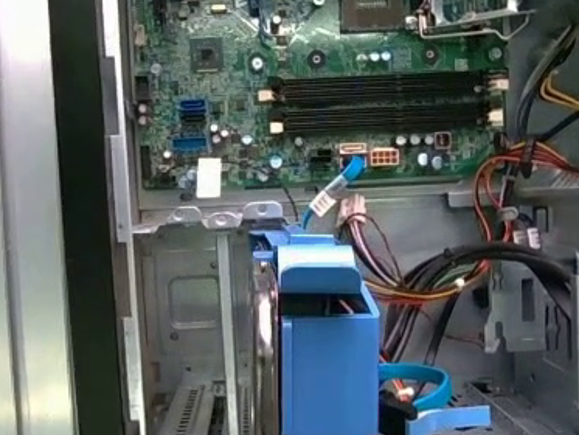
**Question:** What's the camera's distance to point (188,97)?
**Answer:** roughly 0.407 m

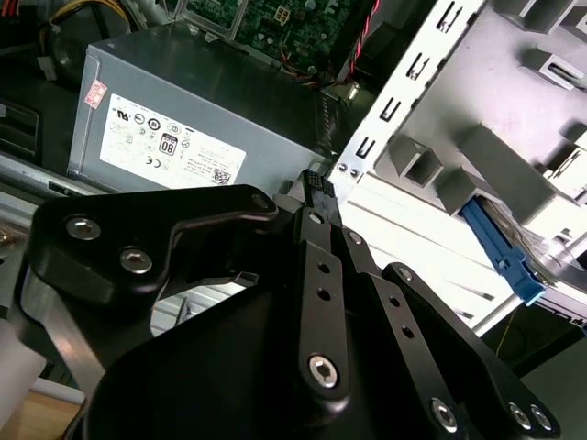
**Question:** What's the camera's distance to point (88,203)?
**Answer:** roughly 0.079 m

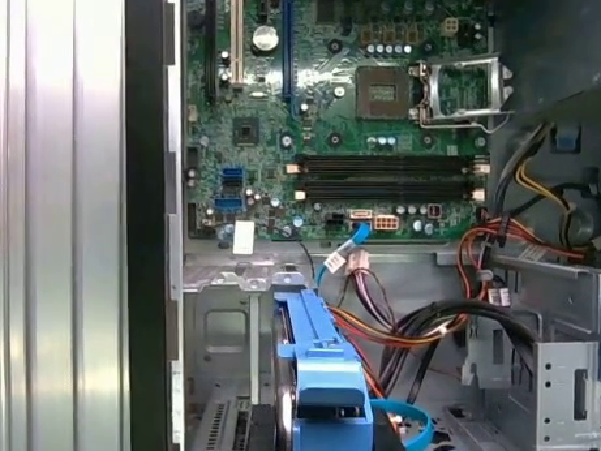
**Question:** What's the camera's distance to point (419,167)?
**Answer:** roughly 0.422 m

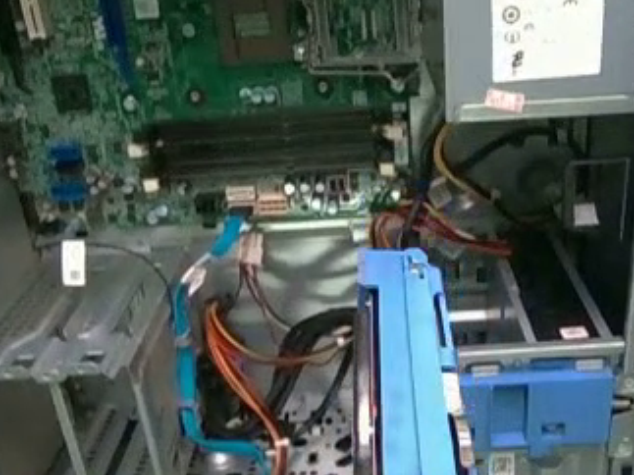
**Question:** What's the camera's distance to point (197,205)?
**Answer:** roughly 0.482 m

